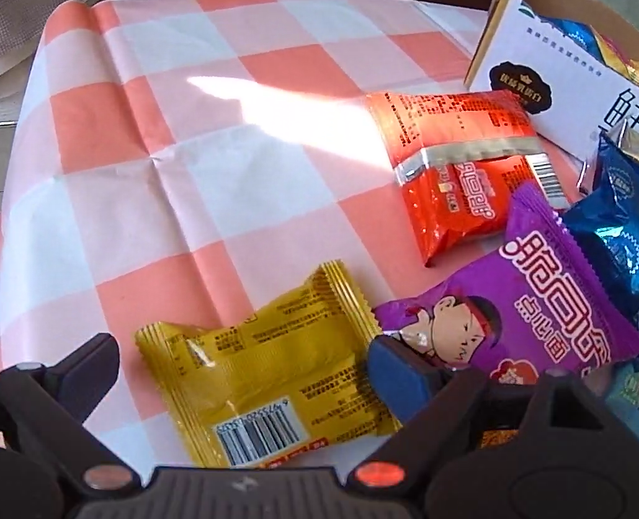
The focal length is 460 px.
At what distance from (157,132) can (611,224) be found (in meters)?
0.215

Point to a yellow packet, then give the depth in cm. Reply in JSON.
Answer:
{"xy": [268, 374], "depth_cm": 14.7}

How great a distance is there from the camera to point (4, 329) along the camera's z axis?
0.157m

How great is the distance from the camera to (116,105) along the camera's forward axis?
20.7 centimetres

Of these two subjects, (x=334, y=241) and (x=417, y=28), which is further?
(x=417, y=28)

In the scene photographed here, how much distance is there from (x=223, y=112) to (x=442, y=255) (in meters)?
0.127

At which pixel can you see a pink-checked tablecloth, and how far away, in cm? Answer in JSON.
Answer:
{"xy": [187, 114], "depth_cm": 21.5}

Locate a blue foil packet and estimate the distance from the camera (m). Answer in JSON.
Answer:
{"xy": [634, 226], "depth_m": 0.169}

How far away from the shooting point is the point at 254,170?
0.206 meters

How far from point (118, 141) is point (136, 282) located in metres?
0.074

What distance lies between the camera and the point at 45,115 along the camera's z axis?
19.5 centimetres

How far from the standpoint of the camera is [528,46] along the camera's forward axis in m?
0.228

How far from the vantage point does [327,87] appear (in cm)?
24.7

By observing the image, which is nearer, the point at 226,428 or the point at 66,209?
the point at 226,428

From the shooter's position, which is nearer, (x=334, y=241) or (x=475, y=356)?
(x=475, y=356)

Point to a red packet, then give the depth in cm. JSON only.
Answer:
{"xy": [460, 164], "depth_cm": 20.2}

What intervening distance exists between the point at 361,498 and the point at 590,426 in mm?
48

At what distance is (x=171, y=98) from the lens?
0.715ft

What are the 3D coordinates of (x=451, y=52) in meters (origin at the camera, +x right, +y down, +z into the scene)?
(0.100, -0.145, 0.300)

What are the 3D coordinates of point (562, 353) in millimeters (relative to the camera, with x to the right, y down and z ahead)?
(91, 35, 152)

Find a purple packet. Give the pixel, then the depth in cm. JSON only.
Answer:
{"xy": [516, 306], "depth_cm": 15.9}

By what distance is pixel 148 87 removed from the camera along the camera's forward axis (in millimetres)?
220
